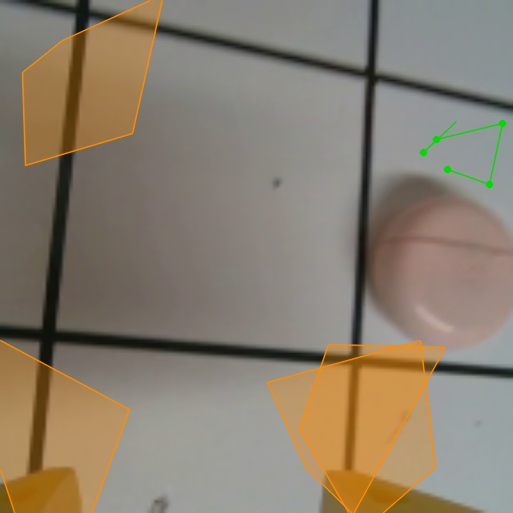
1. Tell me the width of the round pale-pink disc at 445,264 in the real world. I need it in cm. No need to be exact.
Approx. 5cm
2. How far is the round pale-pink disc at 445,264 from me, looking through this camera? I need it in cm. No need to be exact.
Approx. 16cm
